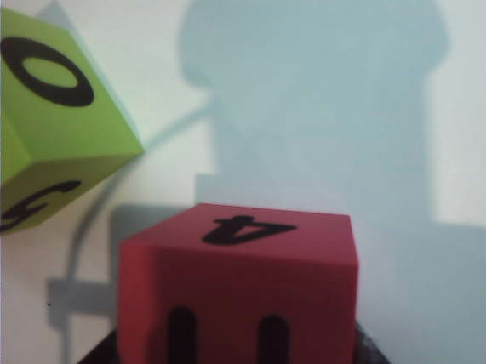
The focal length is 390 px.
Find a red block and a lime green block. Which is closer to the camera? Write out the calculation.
Red block: at (233, 291), depth ≈ 7.6 cm
Lime green block: at (66, 136), depth ≈ 9.8 cm
Comparison: 7.6 < 9.8
Closer: red block
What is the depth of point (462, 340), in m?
0.118
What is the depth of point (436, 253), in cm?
11.7
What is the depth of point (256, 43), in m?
0.121
